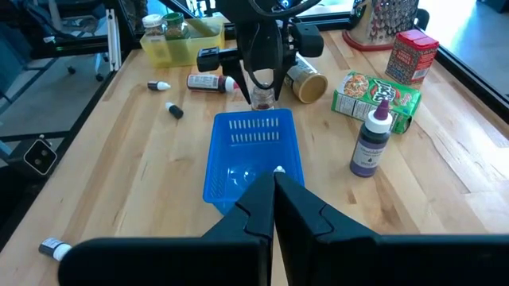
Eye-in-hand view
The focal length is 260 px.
Before I do anything, I need to know how wide the purple bottle is. Answer in millimetres. Approx. 31 mm
How far is the jar at (154, 25) to the purple bottle at (375, 129), in millimetres? Approx. 495 mm
Between the green packet at (363, 90) and the blue tray at (253, 141), how far is it, in millimetres? Approx. 200 mm
